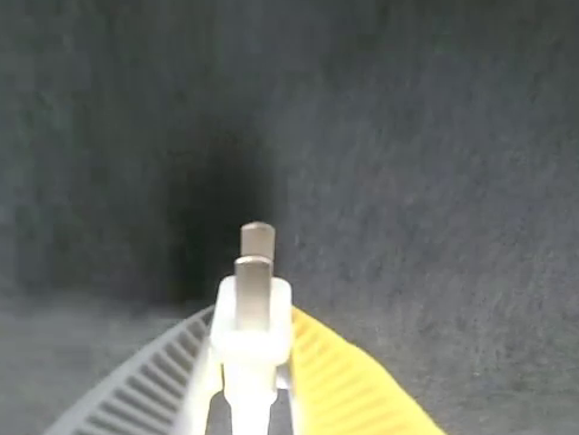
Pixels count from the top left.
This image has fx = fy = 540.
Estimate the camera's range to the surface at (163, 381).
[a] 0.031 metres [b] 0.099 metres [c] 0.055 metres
b
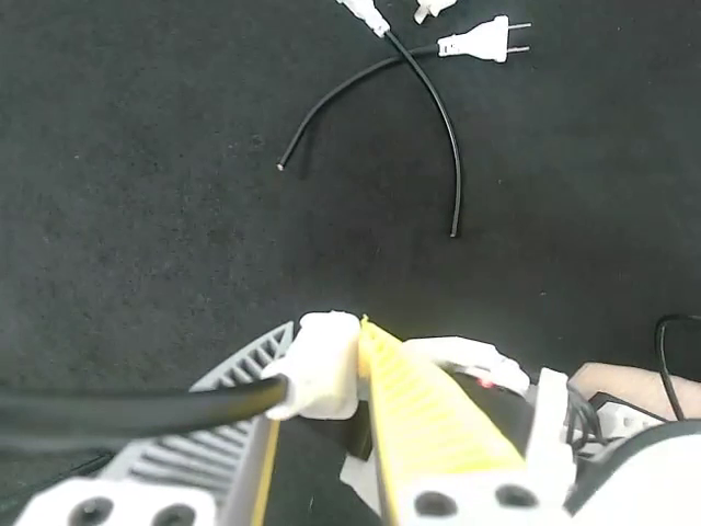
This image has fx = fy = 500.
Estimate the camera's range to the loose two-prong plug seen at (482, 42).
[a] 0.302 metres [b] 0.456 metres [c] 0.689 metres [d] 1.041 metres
a
